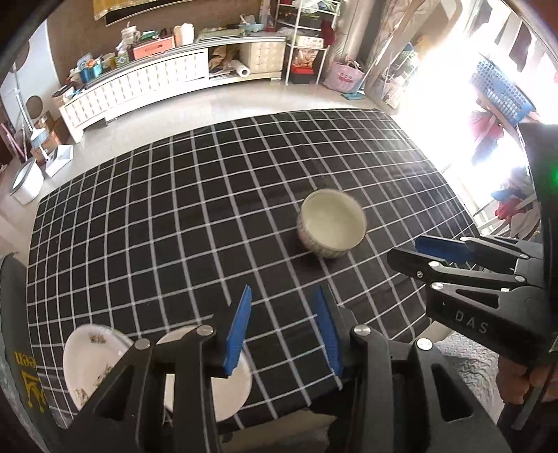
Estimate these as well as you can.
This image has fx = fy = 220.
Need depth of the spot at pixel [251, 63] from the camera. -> About 47.9 inches
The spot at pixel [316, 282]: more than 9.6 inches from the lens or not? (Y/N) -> Y
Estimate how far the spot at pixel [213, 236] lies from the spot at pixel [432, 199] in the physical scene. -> About 19.7 inches
